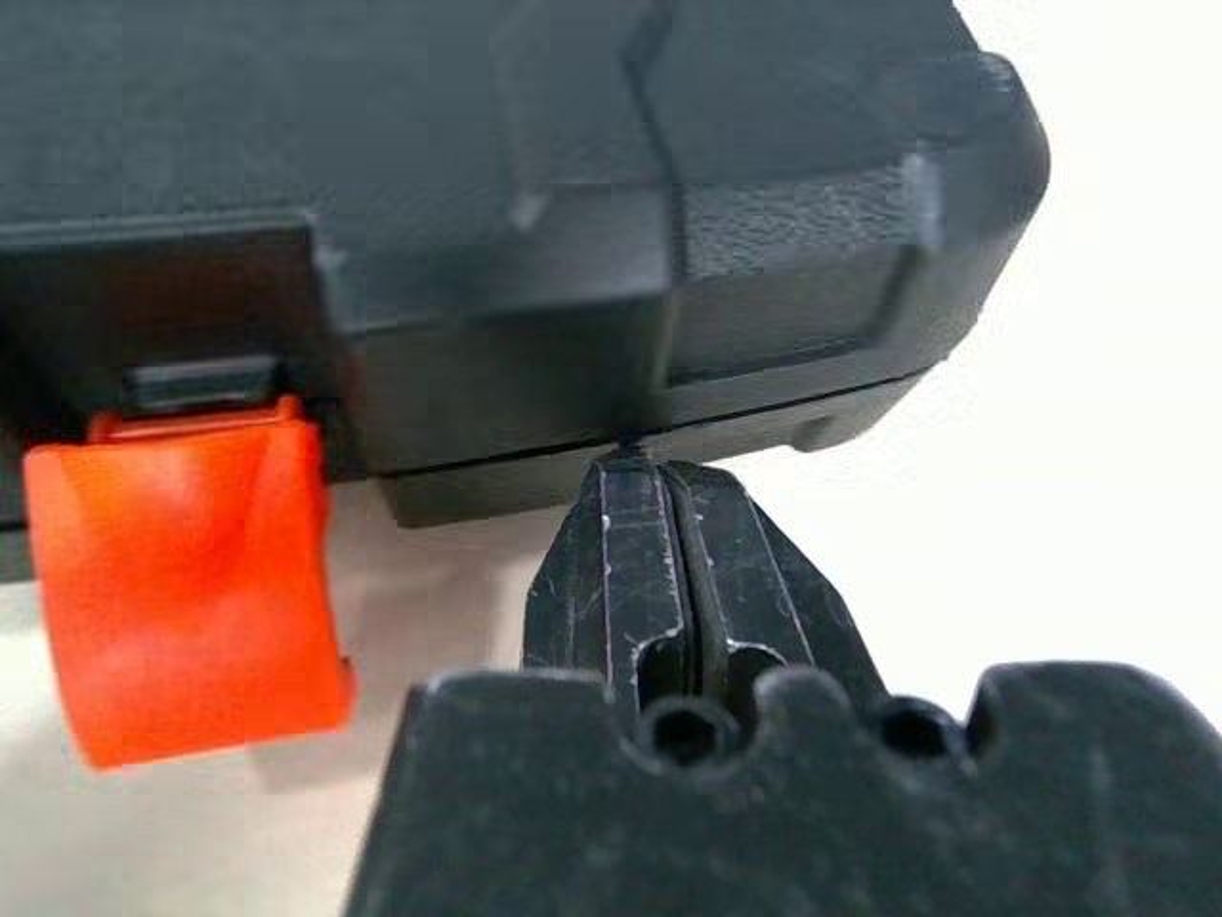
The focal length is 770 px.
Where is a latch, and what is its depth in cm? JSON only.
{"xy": [184, 575], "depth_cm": 7.7}
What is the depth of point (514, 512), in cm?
12.1
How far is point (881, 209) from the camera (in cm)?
8.2
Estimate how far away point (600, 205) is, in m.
0.07
